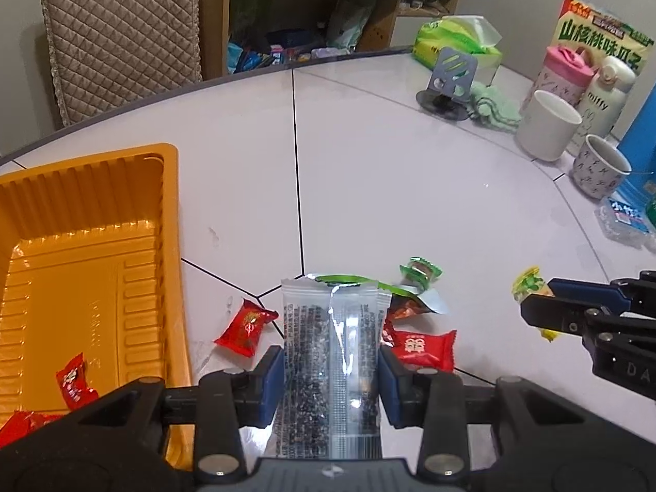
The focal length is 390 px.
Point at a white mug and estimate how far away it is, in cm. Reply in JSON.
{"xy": [549, 121], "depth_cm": 45.3}
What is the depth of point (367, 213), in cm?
38.1
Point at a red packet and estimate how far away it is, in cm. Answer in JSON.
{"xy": [420, 349], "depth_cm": 26.4}
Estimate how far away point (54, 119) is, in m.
1.01
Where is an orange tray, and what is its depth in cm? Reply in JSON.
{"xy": [64, 261], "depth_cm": 28.9}
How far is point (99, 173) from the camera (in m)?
0.29
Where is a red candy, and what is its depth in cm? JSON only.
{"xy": [242, 333], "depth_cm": 26.3}
